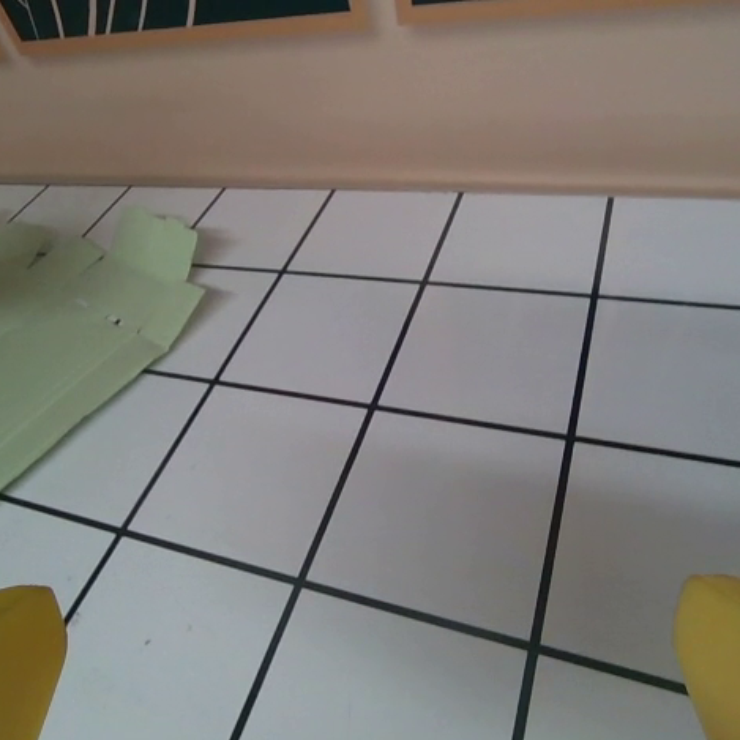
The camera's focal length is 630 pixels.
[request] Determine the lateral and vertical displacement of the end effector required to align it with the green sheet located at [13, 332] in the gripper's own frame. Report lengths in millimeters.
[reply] left 245 millimeters; down 91 millimeters
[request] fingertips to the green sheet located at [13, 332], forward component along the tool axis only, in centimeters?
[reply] roughly 34.4 centimeters
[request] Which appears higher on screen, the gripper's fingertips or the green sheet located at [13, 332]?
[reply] the green sheet located at [13, 332]
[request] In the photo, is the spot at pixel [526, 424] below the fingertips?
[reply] no
